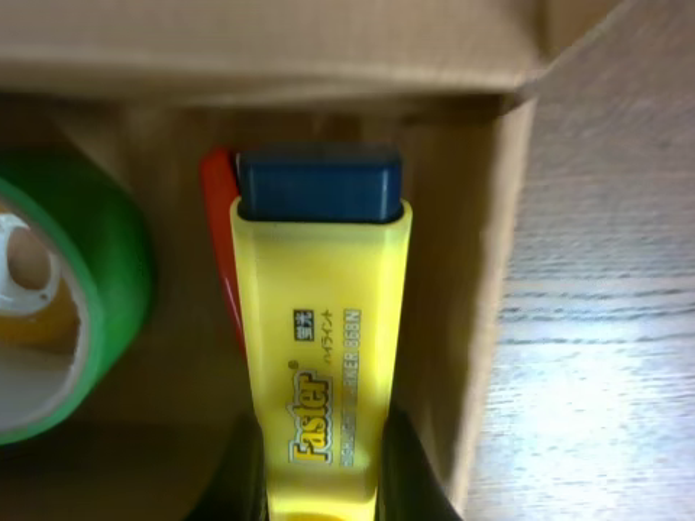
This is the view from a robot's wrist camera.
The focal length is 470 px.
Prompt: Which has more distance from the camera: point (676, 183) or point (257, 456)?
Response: Point (676, 183) is further.

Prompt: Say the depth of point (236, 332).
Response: It's about 180 mm away.

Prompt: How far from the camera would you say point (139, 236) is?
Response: About 165 mm from the camera.

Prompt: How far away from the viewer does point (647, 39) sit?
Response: The camera is 167 mm from point (647, 39).

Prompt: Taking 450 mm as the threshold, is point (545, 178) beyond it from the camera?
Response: no

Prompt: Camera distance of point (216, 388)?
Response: Roughly 192 mm.

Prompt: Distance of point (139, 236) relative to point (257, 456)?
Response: Around 111 mm, point to point.

